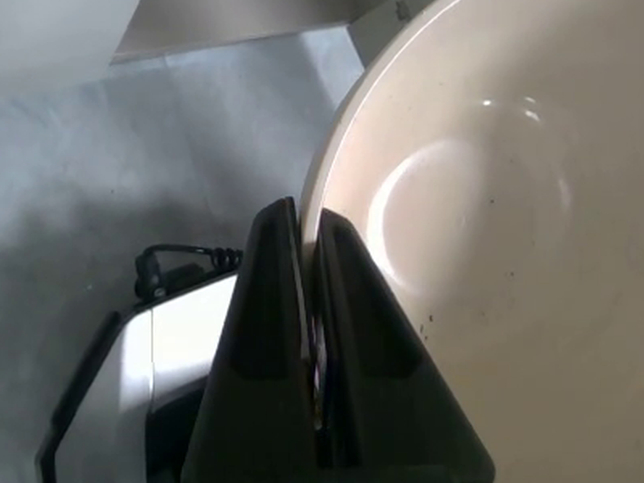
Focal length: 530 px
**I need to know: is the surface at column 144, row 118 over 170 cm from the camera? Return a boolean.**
False

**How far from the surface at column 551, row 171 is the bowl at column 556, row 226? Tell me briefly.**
My estimate is 1.8 cm.

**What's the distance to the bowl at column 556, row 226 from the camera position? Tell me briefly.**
Roughly 17.8 cm.

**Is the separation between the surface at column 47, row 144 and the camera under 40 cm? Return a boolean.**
False

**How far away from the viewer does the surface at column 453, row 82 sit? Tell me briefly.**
Roughly 15.3 cm.

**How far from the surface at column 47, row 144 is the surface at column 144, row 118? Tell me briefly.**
I'd say 13.5 cm.

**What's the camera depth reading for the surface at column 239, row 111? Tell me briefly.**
The depth is 79.2 cm.

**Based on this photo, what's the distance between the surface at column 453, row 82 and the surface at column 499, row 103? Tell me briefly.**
My estimate is 2.2 cm.

